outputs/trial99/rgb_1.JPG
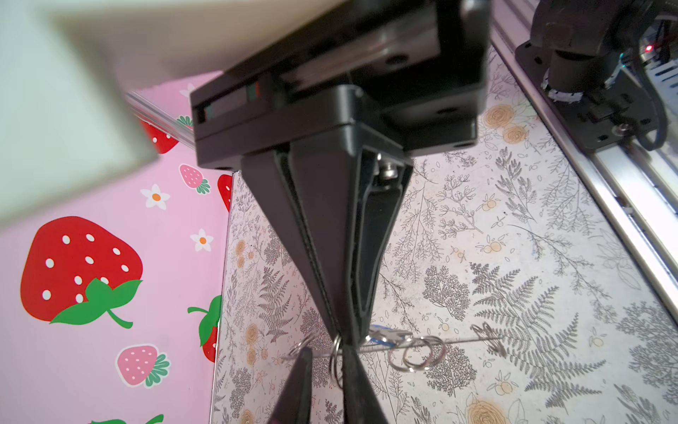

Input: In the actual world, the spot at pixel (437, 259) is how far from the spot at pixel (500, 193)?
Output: about 122 millimetres
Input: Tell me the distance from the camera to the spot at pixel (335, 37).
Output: about 61 millimetres
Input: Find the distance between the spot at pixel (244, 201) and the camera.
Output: about 701 millimetres
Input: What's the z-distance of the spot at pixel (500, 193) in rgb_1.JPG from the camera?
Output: about 335 millimetres
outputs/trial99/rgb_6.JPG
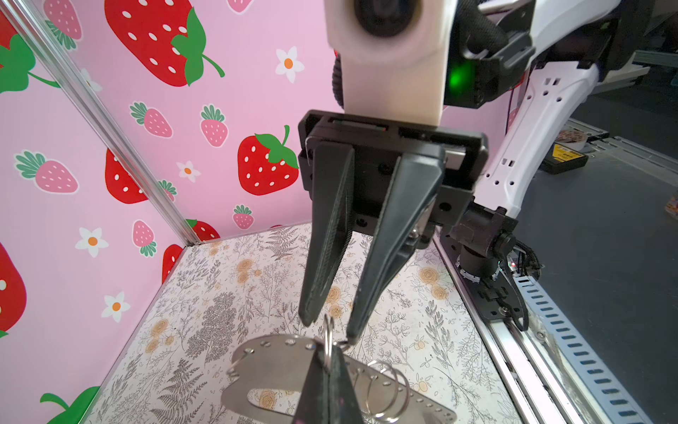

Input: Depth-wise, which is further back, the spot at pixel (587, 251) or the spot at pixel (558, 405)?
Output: the spot at pixel (587, 251)
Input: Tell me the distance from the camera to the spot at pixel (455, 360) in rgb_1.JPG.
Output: about 306 millimetres
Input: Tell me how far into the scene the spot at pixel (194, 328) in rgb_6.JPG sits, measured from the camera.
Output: about 527 millimetres
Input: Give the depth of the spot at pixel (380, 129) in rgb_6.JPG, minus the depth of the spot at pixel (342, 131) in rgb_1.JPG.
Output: 64 millimetres
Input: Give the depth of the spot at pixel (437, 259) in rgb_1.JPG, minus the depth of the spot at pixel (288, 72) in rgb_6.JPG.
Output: -174 millimetres
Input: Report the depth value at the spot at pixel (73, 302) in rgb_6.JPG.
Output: about 477 millimetres
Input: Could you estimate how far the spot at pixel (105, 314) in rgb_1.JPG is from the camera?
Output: about 454 millimetres
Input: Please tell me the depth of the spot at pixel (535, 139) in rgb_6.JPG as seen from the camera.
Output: about 324 millimetres
